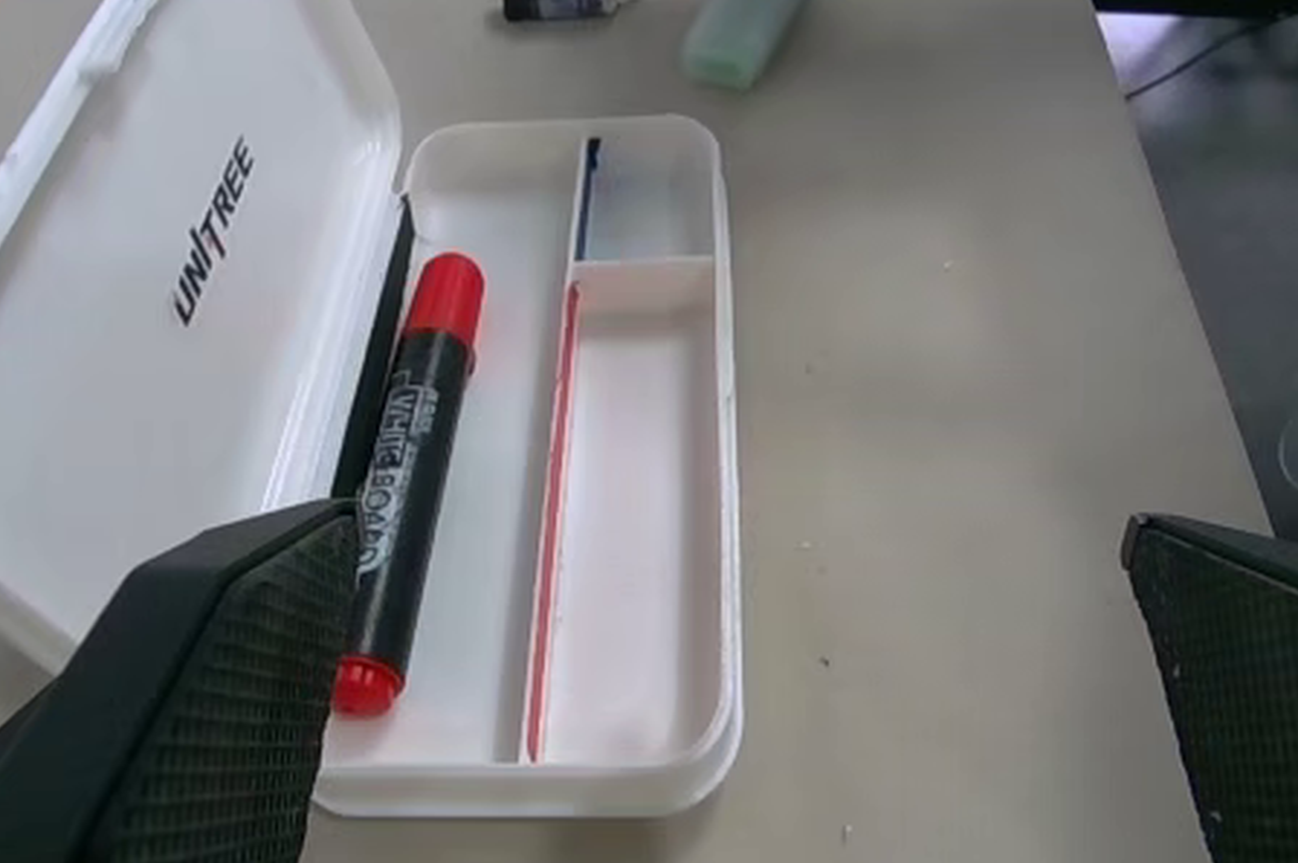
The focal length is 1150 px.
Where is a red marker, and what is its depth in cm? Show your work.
Pixel: (398, 508)
Endpoints: (367, 478), (440, 493)
Size in the image = sqrt((440 - 367)**2 + (493 - 478)**2) = 75 px
Actual size ~ 1.5 cm
Depth = focal length * actual size / size in the image = 1150 * 1.5 / 75 = 23.0 cm
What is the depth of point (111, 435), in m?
0.178
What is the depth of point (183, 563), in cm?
8.0
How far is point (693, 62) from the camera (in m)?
0.338
